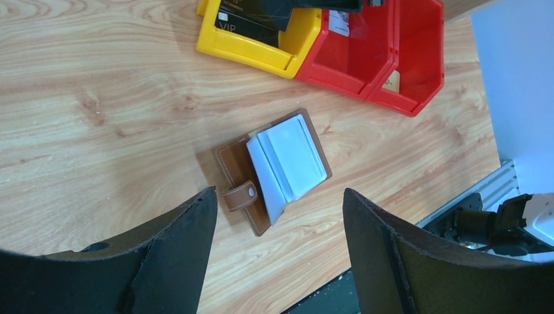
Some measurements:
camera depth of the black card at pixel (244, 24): 13.6 in
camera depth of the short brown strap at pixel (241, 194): 11.0 in
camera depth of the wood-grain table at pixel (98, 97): 10.5 in
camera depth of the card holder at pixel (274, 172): 13.6 in
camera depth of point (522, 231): 16.6 in
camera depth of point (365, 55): 15.9 in
